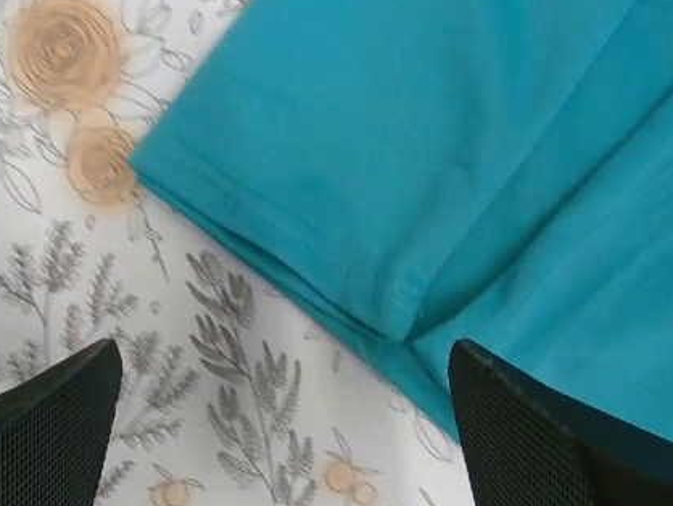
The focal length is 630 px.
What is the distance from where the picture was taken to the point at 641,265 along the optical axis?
0.229 m

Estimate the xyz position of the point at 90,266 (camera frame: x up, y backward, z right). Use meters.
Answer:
(-0.005, -0.217, -0.087)

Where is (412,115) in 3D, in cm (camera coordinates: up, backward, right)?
(4.7, -22.2, 2.6)

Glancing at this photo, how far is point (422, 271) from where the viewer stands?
0.221 meters

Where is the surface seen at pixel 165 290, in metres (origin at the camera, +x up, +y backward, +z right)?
(-0.013, -0.220, -0.061)

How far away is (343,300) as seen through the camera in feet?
0.708

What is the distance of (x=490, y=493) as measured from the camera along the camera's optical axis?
12.4 cm

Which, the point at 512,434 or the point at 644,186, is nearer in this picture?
the point at 512,434

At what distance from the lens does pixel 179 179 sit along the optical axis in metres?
0.214

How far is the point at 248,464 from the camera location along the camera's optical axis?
0.224 meters

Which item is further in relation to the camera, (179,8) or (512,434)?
(179,8)

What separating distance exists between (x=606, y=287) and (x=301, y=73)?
5.09 inches

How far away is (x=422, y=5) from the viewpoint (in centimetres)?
22.1

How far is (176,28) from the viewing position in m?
0.217

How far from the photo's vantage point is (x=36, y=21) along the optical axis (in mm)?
212

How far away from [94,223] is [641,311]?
196 mm

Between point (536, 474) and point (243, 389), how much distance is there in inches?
5.50

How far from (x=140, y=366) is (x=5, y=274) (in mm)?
58

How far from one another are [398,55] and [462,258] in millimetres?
73

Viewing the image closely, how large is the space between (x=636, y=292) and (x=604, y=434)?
15.4cm
